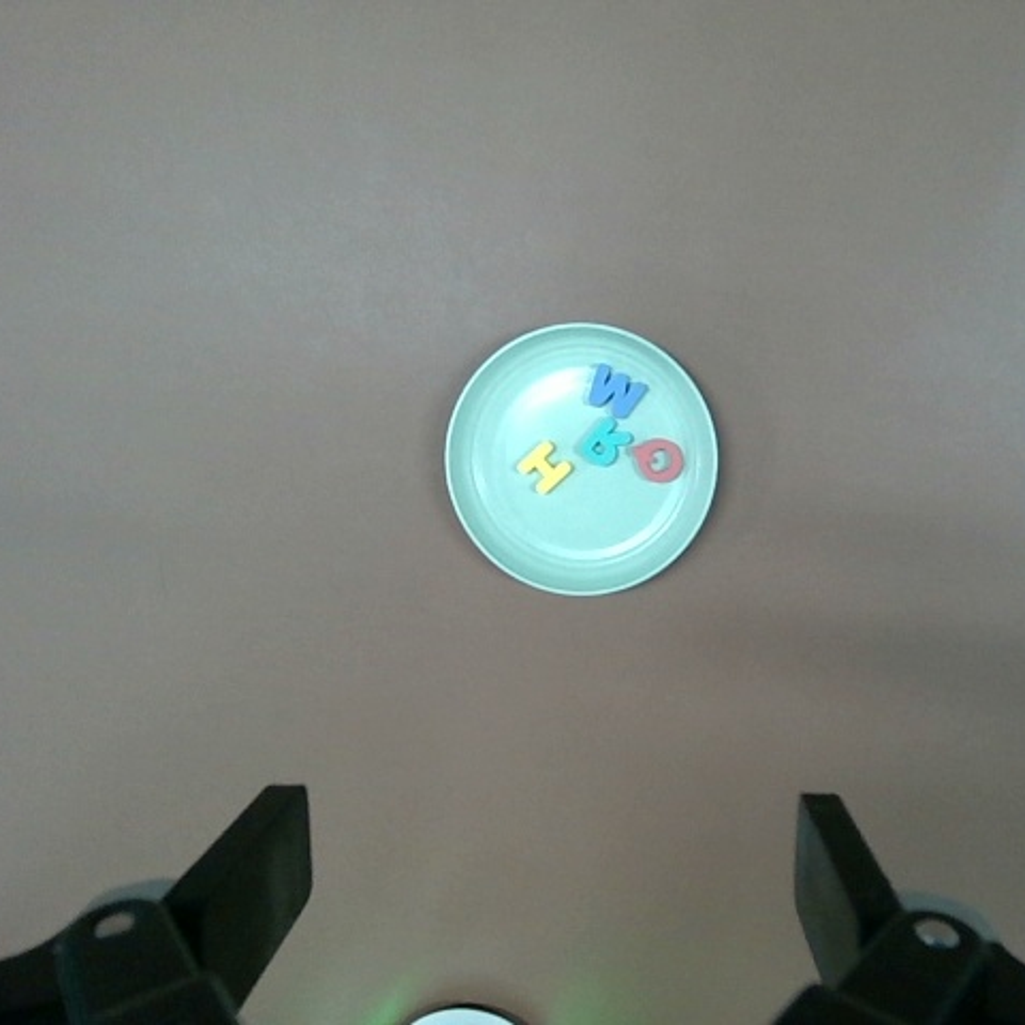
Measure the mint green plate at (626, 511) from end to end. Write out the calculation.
True size ≈ 20.0 cm
Endpoints: (581, 323), (581, 594)
Size in pixels = 594 - 323 = 271 px
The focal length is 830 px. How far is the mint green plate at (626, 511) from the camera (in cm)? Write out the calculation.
Distance = focal length · true size / size in pixels = 830 · 20.0 / 271 = 61.3 cm
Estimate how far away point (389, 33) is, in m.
0.586
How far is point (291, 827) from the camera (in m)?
0.143
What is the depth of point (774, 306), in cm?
60.7
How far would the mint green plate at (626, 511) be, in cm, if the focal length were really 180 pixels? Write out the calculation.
Distance = focal length · true size / size in pixels = 180 · 20.0 / 271 = 13.3 cm
